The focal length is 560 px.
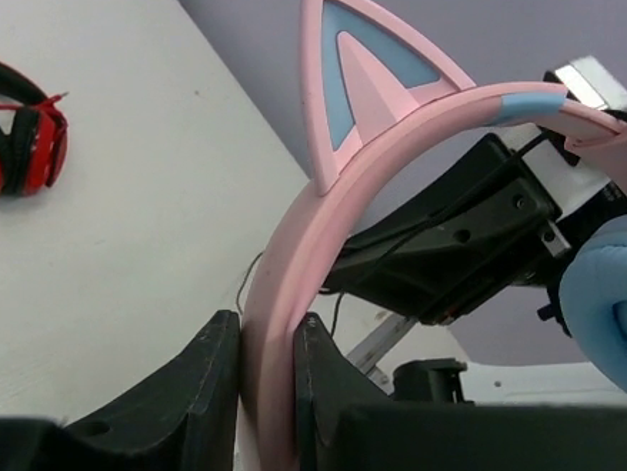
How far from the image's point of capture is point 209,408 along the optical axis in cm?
8.3

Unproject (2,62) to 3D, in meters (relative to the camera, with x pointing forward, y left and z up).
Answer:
(0.644, 0.367, 0.204)

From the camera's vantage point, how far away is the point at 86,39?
2.473ft

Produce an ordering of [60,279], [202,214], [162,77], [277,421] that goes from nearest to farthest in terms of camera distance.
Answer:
1. [277,421]
2. [60,279]
3. [202,214]
4. [162,77]

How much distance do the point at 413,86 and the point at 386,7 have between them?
2.310ft

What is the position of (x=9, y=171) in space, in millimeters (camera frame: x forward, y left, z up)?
(508, 284, 59)

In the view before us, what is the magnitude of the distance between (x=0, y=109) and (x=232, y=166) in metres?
0.327

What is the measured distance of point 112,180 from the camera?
0.653 meters

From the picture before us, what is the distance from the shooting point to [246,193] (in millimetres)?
788

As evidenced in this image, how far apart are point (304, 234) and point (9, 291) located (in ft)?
1.571

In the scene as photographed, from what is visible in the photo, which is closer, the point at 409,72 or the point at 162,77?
the point at 409,72

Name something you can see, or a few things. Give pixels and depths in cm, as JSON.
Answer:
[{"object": "pink cat-eared headband", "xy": [399, 146], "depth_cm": 13.7}]

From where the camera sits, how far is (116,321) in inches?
21.96

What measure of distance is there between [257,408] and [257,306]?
0.075 ft

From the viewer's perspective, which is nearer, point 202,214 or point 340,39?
point 340,39

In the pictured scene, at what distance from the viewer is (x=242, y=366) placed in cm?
12.8

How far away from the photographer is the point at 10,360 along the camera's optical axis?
475 millimetres

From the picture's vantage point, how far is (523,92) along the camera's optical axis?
15.8cm
